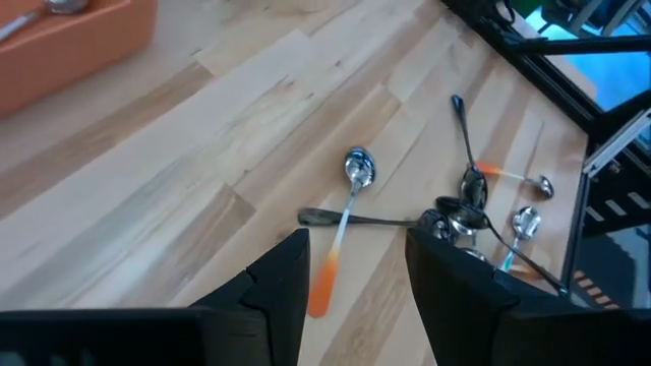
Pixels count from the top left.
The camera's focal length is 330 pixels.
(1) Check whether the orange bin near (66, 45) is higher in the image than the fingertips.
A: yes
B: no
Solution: A
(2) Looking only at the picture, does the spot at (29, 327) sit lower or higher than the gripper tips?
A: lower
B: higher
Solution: A
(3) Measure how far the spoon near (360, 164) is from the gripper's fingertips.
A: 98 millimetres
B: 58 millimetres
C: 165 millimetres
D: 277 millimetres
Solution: D
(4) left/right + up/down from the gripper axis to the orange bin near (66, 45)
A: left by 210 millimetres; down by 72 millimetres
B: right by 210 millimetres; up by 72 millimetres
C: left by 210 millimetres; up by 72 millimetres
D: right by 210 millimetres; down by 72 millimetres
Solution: C
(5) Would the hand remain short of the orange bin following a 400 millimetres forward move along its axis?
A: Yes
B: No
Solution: B
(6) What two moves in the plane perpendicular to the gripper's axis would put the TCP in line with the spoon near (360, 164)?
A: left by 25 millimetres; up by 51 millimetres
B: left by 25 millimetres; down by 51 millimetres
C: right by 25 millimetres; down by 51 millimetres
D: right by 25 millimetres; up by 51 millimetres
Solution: C
